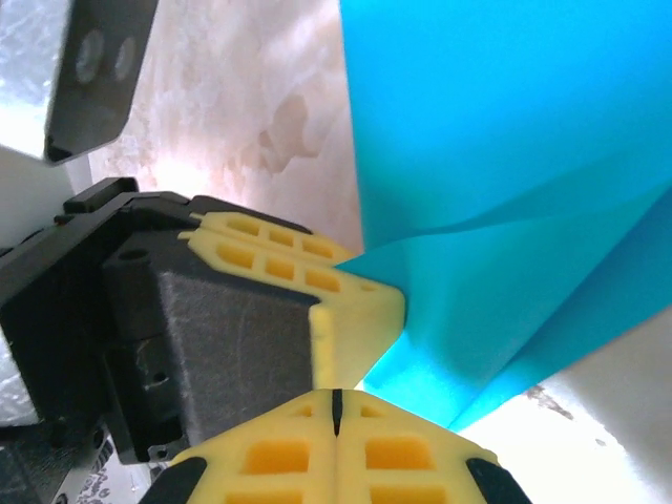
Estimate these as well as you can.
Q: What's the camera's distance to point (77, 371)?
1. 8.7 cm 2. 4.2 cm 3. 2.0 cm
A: 1
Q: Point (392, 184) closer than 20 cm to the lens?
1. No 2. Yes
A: 2
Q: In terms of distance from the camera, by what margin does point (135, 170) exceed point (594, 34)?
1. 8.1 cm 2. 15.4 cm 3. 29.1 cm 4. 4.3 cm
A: 3
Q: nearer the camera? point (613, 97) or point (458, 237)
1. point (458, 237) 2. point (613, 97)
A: 2
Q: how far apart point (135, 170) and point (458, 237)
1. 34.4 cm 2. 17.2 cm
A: 1
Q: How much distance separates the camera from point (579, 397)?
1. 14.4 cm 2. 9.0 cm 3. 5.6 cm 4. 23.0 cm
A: 2
